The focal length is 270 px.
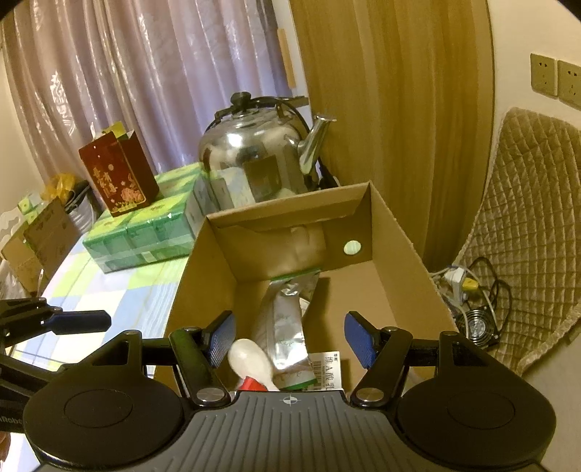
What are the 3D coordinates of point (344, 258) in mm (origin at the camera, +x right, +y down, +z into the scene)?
(78, 7, 385)

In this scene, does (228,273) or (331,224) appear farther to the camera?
(228,273)

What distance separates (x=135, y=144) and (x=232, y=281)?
0.342 metres

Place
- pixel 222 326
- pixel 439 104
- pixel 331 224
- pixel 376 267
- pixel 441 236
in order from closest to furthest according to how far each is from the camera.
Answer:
pixel 222 326 → pixel 331 224 → pixel 376 267 → pixel 439 104 → pixel 441 236

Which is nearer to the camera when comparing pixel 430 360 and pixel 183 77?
pixel 430 360

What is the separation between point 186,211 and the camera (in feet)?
1.483

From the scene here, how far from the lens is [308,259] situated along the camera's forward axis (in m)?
0.380

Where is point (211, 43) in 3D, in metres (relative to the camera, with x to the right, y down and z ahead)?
(-0.378, -1.024, 1.004)

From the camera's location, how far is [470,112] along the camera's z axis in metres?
0.511

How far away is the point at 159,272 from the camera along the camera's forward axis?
0.480 metres

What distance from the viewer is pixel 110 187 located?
445 mm

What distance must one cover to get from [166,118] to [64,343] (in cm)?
124.4

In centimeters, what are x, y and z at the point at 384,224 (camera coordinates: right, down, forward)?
(10.6, -3.2, 29.0)

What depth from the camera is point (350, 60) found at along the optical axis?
0.455 meters

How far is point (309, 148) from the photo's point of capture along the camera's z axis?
0.430 m

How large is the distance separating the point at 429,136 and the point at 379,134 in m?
0.136

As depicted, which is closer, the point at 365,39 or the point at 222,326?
the point at 222,326

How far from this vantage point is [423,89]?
1.600 feet

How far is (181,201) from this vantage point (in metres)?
0.465

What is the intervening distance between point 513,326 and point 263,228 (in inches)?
24.64

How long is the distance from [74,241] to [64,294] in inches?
37.23

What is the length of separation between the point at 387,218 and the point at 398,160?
42.1 cm

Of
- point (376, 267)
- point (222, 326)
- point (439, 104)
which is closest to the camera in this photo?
point (222, 326)
